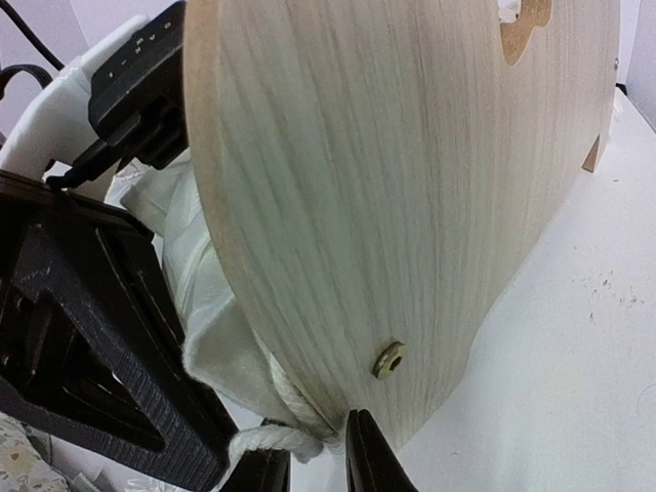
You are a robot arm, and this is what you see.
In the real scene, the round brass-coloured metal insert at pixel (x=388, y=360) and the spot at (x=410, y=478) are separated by 4.0 inches, point to point.
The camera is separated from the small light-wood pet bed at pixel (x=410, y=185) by 2.7 inches.
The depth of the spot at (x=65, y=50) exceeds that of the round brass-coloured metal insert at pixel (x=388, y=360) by 21.0 inches.
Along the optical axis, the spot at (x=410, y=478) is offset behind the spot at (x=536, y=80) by 1.9 inches.
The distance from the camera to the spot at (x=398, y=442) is 5.7 inches.
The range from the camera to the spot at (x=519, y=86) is 3.5 inches.
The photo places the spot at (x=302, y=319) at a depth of 2.5 inches.
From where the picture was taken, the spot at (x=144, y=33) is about 3.1 inches away.
